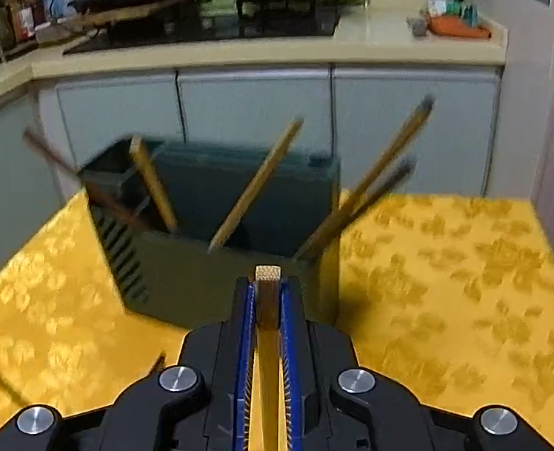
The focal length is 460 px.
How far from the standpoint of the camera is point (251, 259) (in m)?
0.331

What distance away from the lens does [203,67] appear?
1.002m

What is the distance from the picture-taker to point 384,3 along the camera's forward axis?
1.321 m

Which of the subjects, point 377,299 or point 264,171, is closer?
point 264,171

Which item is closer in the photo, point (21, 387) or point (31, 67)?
point (21, 387)

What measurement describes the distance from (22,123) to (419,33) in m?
1.044

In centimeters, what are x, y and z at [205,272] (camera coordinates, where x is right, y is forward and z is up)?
(-5.6, 35.9, -3.8)

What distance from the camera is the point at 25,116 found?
1084 mm

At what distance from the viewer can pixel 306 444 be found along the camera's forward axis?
67mm

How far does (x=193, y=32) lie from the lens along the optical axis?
109.8 centimetres

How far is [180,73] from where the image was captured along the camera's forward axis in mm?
1014

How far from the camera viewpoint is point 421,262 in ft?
1.584

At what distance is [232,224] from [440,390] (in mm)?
217

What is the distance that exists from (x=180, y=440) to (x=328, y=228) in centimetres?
23.1

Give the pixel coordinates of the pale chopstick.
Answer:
(269,407)

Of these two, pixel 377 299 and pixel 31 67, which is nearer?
pixel 377 299

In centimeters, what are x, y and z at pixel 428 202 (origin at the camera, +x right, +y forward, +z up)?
(19.9, 57.7, 2.7)

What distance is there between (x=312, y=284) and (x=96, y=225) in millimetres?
198
